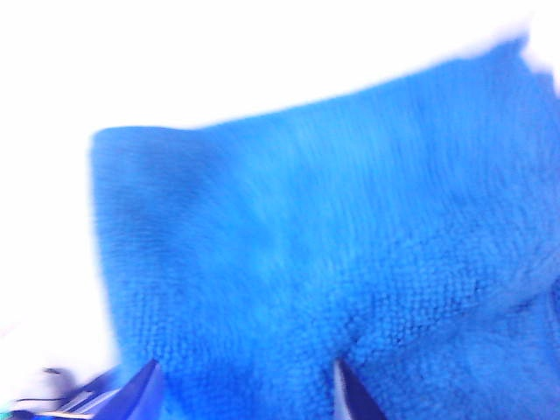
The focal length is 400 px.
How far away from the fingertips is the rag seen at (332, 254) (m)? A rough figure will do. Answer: Around 0.04 m.
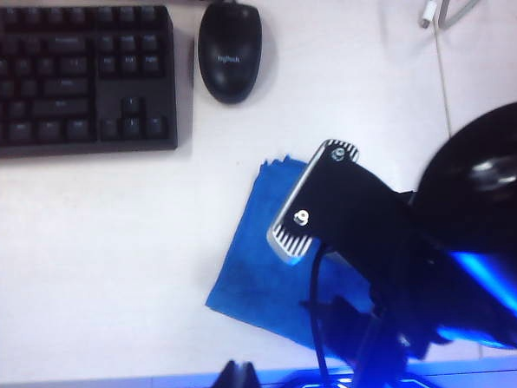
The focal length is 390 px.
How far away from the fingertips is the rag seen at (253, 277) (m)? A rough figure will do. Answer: Around 0.27 m.
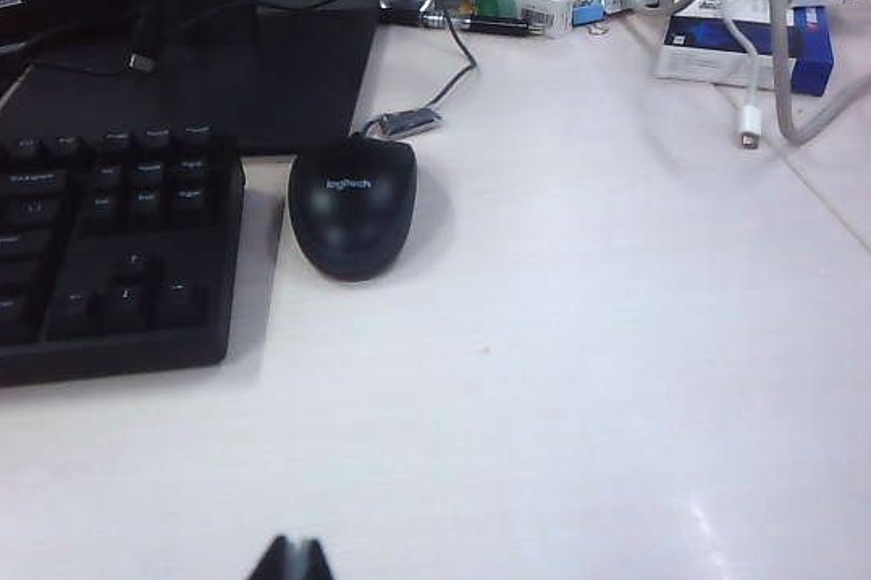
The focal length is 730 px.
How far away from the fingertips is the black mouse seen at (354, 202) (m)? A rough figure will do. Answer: Around 0.24 m.
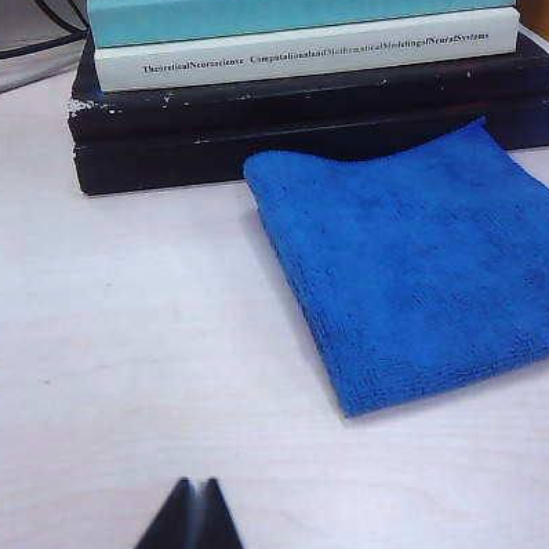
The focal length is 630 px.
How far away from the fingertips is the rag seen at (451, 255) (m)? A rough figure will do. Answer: Around 0.23 m.
